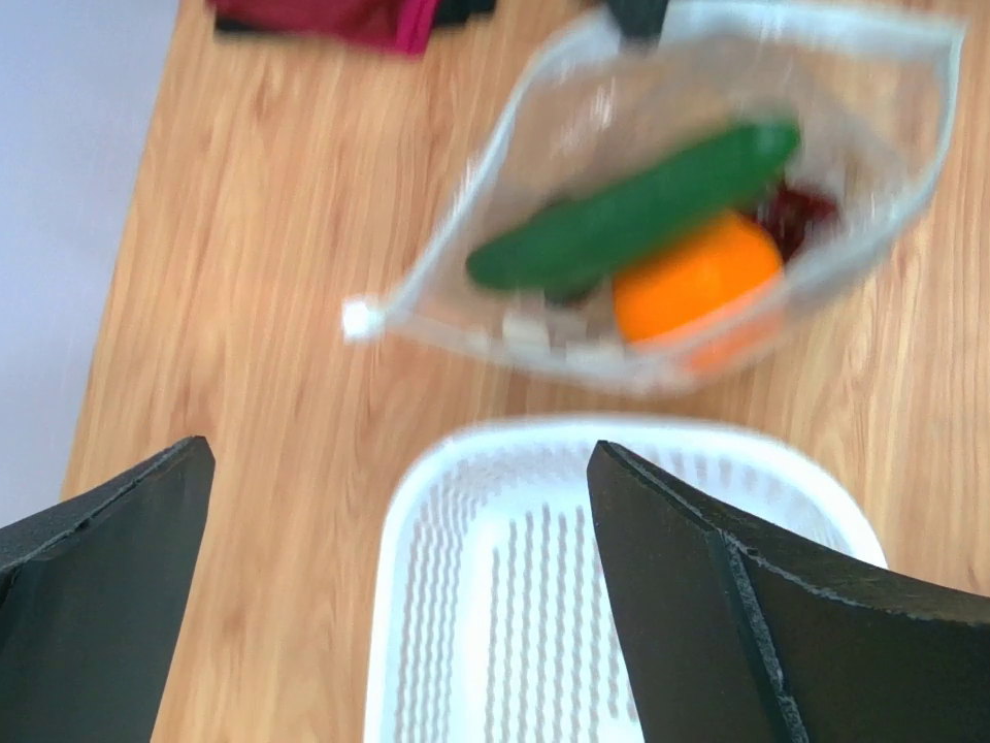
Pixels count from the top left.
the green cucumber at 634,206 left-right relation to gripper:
Right
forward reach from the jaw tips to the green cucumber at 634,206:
15.9 cm
